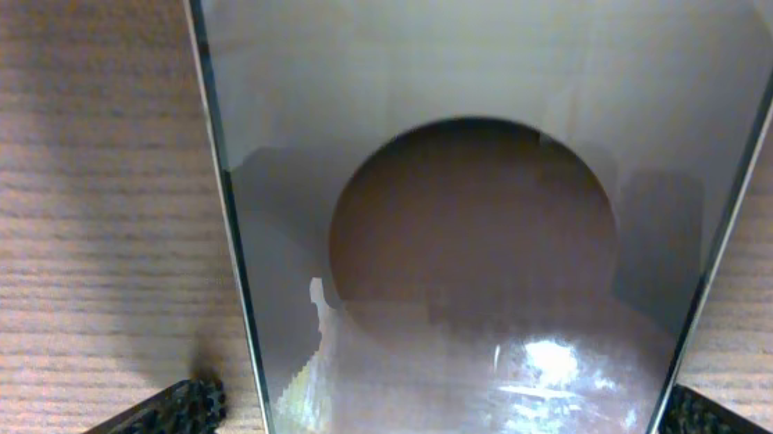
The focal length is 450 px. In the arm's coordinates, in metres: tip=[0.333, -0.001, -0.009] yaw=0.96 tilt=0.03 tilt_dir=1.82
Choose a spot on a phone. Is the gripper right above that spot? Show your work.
Phone: at (487, 153)
Spot straight below the gripper: (441, 409)
Gap right in the picture ≈ 0.007 m
Gap up in the picture ≈ 0.054 m
Picture right, in the arm's axes = (cos(yaw), sin(yaw)) = (cos(0.96), sin(0.96)) = (0.574, 0.819)
Picture up, in the arm's axes = (-sin(yaw), cos(yaw)) = (-0.819, 0.574)
Move = gap right × picture right + gap up × picture up = 0.007 × (0.574, 0.819) + 0.054 × (-0.819, 0.574) = (-0.040, 0.037) m
Goal = tip + move = (0.333, -0.001) + (-0.040, 0.037) = (0.293, 0.036) m
Length of the move = √((-0.040)² + 0.037²) = 0.054 m
Lined up (within 0.02 m)? 0.054 ≥ 0.02, so no
